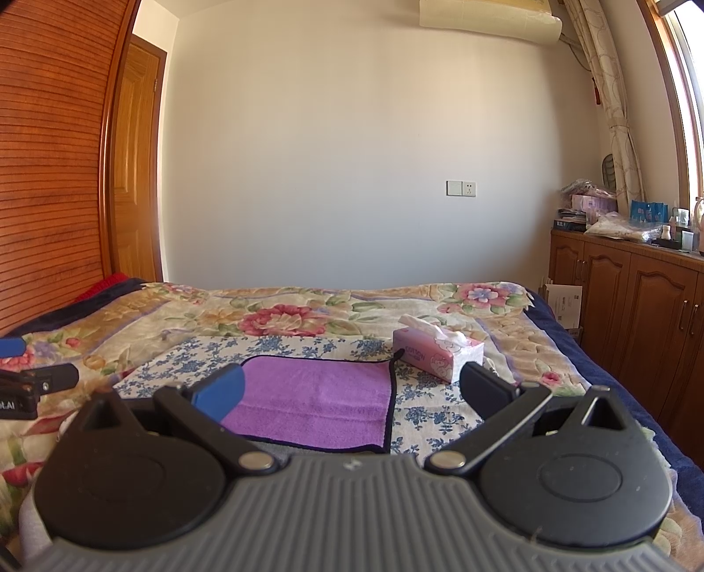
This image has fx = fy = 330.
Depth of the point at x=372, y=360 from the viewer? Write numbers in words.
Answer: two feet
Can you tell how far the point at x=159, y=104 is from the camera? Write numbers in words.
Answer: six feet
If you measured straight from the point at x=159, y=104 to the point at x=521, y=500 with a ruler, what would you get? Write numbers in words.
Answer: eight feet
